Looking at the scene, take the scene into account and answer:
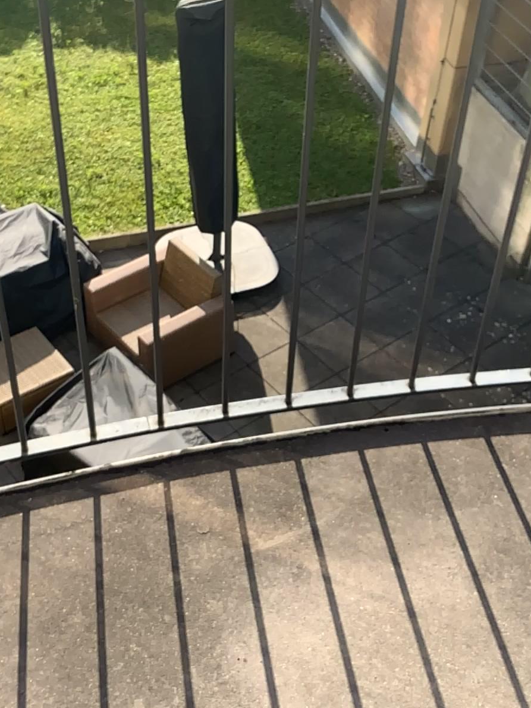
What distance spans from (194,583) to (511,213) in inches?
32.8

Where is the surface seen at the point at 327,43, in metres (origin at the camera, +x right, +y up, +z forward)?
(0.09, 0.45, 1.37)

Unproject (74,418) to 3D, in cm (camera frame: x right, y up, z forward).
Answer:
(-36, -12, 179)

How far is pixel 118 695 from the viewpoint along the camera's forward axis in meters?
1.47

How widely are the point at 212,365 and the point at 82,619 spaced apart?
50 cm

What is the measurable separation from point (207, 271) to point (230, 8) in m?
0.44

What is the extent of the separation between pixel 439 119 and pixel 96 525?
91cm

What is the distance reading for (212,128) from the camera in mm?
1431

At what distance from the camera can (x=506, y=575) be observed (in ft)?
5.49

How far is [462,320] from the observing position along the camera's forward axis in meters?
1.75

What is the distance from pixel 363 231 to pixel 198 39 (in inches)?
19.7

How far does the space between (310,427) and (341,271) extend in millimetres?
338

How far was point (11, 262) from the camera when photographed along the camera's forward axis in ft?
4.88

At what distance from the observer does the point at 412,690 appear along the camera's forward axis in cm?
151

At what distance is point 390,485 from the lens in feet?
5.91

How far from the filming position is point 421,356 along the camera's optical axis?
1.80m

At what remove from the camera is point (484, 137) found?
61.3 inches

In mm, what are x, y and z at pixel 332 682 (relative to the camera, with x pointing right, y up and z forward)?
(104, -506, 1512)
